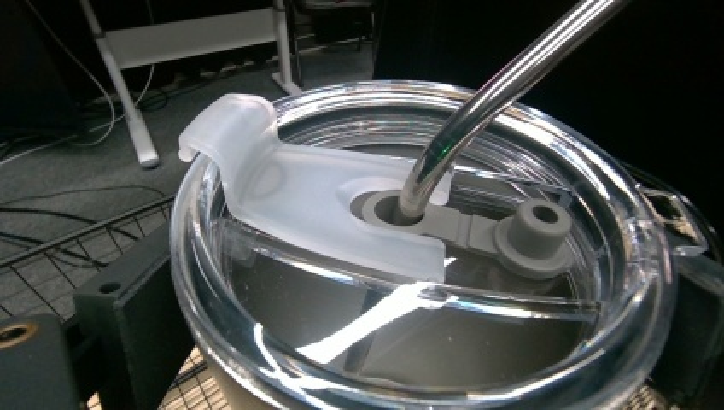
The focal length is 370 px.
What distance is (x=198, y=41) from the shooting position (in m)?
1.645

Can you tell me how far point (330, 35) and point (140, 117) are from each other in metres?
1.136

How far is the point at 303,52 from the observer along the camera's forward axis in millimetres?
2262

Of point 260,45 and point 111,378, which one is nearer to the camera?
point 111,378

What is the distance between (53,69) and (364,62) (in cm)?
150.5

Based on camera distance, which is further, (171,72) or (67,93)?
(171,72)

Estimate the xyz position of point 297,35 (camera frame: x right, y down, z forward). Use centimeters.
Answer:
(-36.0, -95.3, 206.6)

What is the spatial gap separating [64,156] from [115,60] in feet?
1.428

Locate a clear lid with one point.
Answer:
[282, 282]

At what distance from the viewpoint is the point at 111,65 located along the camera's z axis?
57.28 inches

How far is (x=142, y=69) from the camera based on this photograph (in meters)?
1.722

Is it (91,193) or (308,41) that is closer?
(91,193)

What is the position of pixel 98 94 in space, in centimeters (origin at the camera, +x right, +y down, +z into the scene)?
(-115.3, -48.3, 160.4)

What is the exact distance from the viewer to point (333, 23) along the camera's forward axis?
2.124 metres

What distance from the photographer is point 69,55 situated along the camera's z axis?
4.756 feet

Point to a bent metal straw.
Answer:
(502, 87)

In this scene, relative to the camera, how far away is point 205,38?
1652mm

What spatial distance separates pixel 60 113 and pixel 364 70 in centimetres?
143.7

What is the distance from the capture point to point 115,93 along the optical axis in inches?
64.46
